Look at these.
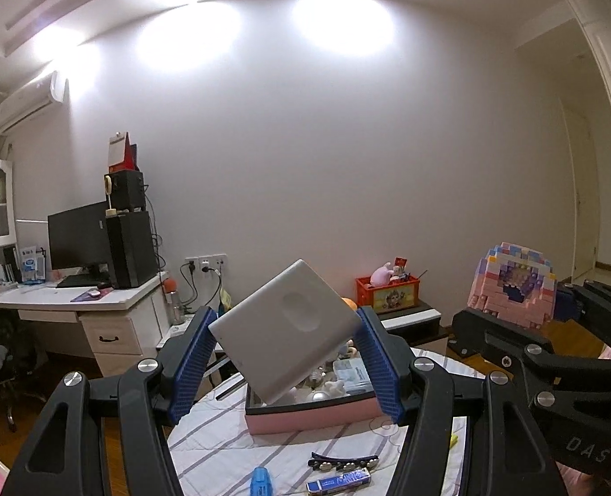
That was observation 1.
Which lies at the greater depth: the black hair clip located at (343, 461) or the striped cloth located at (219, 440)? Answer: striped cloth
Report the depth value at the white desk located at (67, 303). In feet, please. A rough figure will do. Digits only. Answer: 3
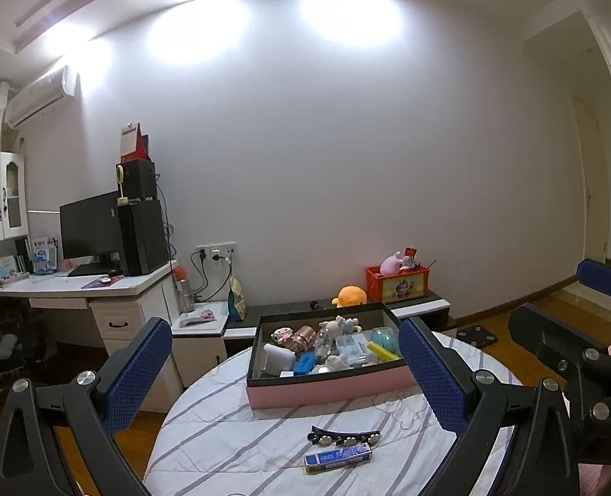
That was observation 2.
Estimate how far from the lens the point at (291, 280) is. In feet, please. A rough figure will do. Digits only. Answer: 5
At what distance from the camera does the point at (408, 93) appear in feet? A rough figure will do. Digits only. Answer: 5
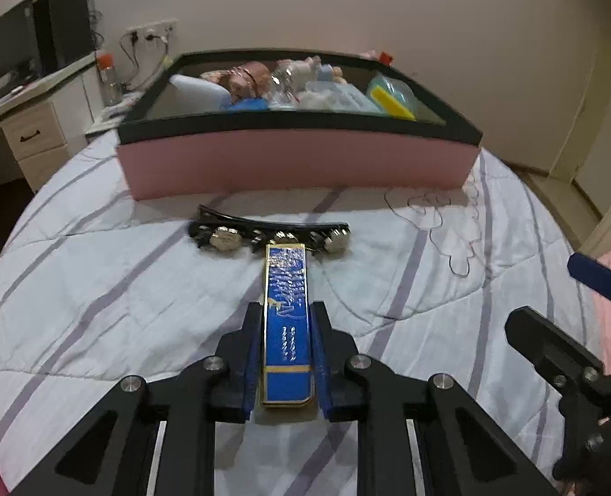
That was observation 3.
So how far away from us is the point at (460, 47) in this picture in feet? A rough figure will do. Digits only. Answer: 4
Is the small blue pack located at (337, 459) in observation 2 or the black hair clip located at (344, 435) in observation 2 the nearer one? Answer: small blue pack
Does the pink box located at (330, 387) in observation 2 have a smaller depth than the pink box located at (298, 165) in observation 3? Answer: No.
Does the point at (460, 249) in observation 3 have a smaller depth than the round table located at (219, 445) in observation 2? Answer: Yes.
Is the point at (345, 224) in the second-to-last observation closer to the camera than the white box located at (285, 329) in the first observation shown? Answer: No.
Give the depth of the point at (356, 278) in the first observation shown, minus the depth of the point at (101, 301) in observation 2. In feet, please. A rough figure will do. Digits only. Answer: 2
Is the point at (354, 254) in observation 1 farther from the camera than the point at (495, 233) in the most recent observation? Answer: Yes.
